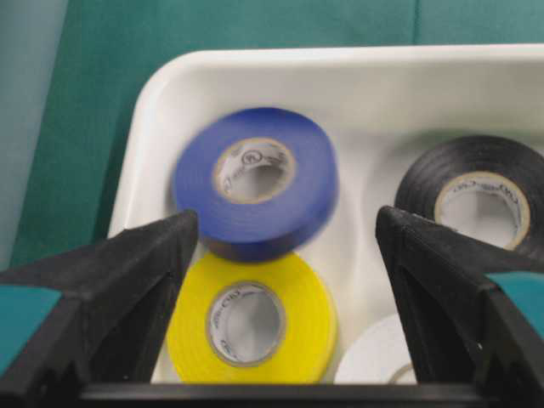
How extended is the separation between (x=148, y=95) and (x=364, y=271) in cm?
12.3

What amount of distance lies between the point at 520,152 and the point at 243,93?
0.121 metres

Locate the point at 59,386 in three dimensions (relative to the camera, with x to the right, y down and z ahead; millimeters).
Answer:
(-33, 30, 87)

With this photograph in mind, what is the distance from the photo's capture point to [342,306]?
0.774ft

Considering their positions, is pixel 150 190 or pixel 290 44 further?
pixel 290 44

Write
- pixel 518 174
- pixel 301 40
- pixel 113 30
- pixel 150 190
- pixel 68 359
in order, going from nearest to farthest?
pixel 68 359, pixel 518 174, pixel 150 190, pixel 301 40, pixel 113 30

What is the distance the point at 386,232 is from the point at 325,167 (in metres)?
0.080

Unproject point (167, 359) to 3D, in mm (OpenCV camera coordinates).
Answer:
(-44, 73, 247)

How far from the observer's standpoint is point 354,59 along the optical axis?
0.217m

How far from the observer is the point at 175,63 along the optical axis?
237 mm

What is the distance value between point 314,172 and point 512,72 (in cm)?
8.6

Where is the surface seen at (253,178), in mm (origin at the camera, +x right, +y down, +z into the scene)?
(-5, -10, 263)

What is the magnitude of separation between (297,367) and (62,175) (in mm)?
167

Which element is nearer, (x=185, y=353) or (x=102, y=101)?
(x=185, y=353)

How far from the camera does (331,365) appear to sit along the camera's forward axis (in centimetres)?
22.5

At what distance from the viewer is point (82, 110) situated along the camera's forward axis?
0.303 meters

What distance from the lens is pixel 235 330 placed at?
24.1cm

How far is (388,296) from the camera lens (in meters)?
0.233

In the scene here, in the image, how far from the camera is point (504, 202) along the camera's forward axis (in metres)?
0.229

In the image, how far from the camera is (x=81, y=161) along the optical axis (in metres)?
0.294

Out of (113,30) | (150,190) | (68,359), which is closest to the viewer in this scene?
(68,359)

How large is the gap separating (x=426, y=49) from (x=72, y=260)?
15.9cm

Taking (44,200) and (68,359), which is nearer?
(68,359)
